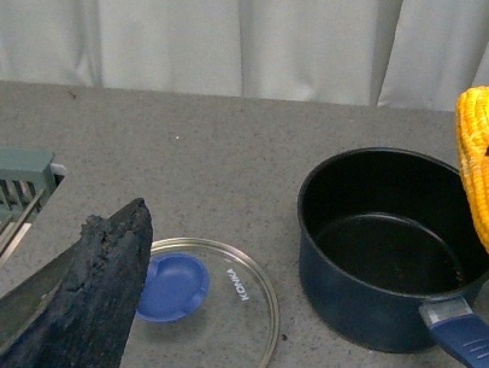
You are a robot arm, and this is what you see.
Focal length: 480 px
[request] quick check: the pot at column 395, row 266 left or right of the tool tip
[reply] right
[request] How far in front of the end effector tip, along its axis, is the pot, in mm?
[reply] 251 mm
[request] Is moving up or moving down in the wrist cam view what aims the gripper at the pot?
[reply] down
